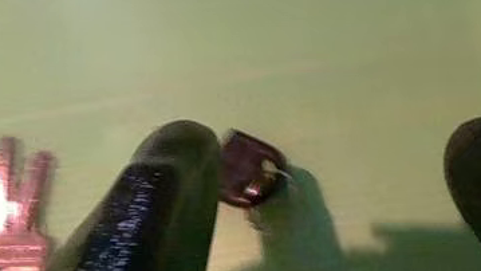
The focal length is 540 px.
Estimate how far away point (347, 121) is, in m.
0.158
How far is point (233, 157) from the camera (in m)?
0.153
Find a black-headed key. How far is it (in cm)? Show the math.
Position in the image: (249, 169)
Endpoints: (234, 205), (262, 142)
Size in the image = sqrt((262 - 234)**2 + (205 - 142)**2) = 69 px
True size ~ 2.0 cm
Depth = focal length * true size / size in the image = 540 * 2.0 / 69 = 15.7 cm
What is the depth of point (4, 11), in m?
0.201
